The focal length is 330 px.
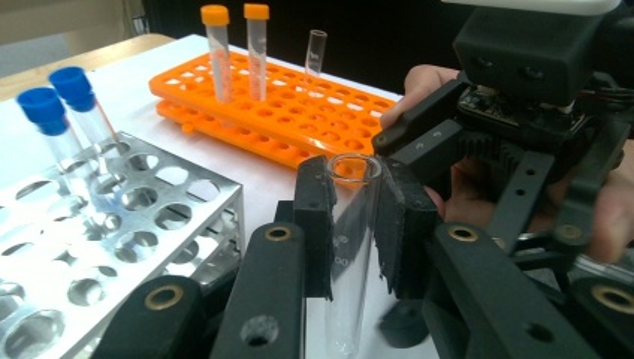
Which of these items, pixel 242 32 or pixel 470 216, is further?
pixel 242 32

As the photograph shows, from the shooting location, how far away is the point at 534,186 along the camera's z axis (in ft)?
0.384

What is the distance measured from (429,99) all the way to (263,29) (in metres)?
0.191

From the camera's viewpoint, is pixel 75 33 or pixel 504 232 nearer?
pixel 504 232

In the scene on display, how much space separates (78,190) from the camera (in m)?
0.176

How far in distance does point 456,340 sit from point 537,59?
9.8 cm

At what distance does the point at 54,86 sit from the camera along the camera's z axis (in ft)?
0.532

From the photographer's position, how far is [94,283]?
5.49 inches

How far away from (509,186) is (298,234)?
89 mm

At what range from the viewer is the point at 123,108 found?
0.373 metres

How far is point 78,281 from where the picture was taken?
0.139 m

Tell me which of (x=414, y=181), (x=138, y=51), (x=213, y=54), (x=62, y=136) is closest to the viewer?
(x=414, y=181)

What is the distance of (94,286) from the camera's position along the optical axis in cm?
13.8

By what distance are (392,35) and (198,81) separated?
82.5 cm

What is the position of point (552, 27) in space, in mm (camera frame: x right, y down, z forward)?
(79, -51, 108)

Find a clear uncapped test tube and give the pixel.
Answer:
[346,299]

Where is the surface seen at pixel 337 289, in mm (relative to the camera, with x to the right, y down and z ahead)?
(6, 34, 101)

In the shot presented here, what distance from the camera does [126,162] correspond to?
197 millimetres
